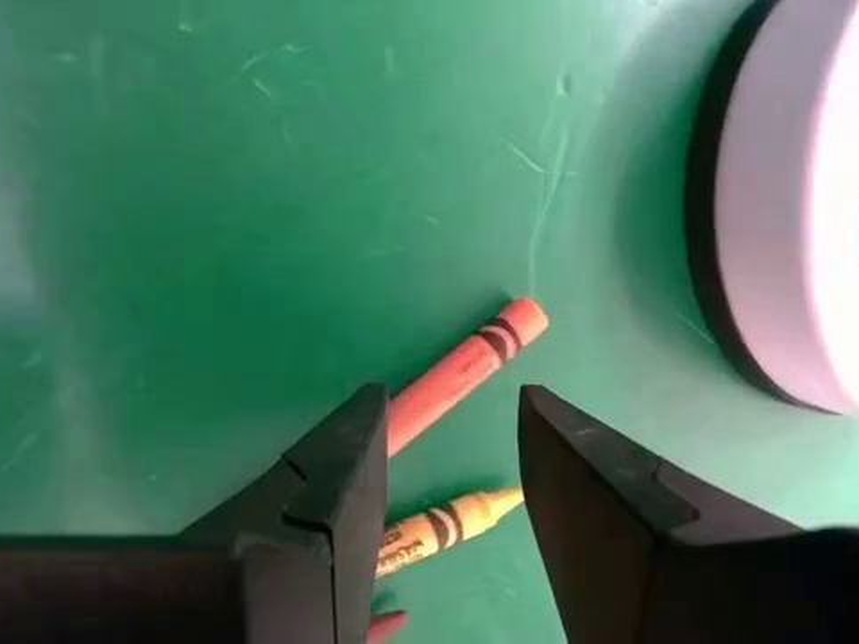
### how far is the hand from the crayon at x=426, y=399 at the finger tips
About 0.5 inches from the crayon at x=426, y=399.

